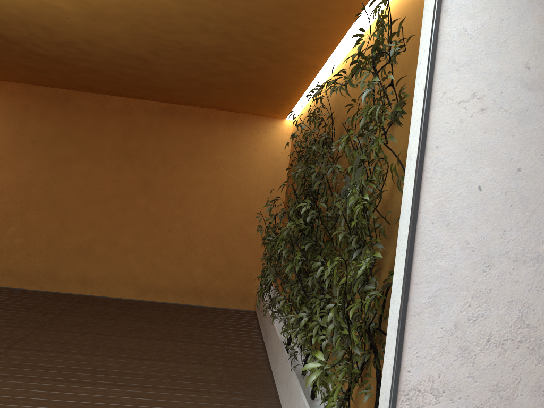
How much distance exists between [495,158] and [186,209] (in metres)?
5.92

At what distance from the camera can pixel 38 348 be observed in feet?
14.8

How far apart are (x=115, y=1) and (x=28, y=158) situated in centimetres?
426

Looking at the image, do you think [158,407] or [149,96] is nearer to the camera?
[158,407]

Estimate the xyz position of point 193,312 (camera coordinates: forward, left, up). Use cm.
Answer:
(664, 110, -153)

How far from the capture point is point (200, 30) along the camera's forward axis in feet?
12.9

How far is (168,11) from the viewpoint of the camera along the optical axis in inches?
142

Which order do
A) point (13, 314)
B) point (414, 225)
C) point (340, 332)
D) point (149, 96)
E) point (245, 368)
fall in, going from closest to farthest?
point (414, 225) < point (340, 332) < point (245, 368) < point (13, 314) < point (149, 96)

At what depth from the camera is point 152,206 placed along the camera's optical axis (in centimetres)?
712

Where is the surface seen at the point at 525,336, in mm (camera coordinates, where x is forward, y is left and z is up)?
(1641, -884, -460)

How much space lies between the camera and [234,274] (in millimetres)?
7236

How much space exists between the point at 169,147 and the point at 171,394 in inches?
165

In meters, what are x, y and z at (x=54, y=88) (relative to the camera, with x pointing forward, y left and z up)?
(6.98, 3.21, 1.70)

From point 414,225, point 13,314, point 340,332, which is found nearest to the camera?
point 414,225

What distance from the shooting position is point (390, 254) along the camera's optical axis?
2479 mm

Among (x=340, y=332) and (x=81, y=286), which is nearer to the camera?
(x=340, y=332)

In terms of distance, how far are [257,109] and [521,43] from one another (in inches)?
211

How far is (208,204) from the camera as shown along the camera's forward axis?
720 centimetres

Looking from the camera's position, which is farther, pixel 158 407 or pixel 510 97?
pixel 158 407

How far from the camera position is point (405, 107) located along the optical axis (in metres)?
2.52

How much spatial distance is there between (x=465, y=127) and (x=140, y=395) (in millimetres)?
3229

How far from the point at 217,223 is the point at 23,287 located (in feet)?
9.77

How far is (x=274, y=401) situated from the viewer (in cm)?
390
